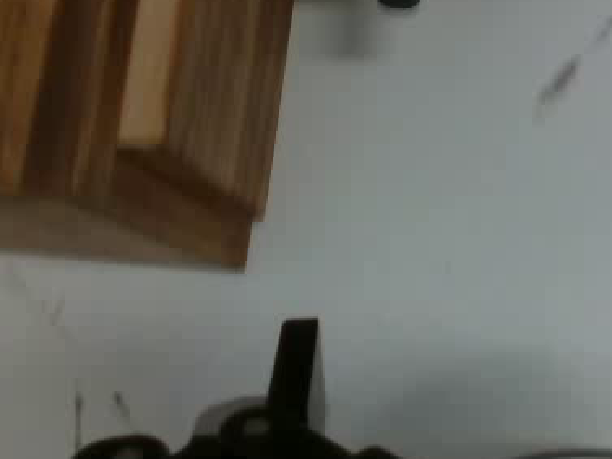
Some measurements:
estimated 3D distance, pixel (515, 130) to pixel (606, 284): 63mm
d(pixel (430, 182), pixel (270, 211)): 60mm
pixel (515, 130) depth from viewpoint: 345mm
pixel (562, 297) distance from pixel (99, 206): 162mm
camera-to-pixel (99, 206) distance: 253mm
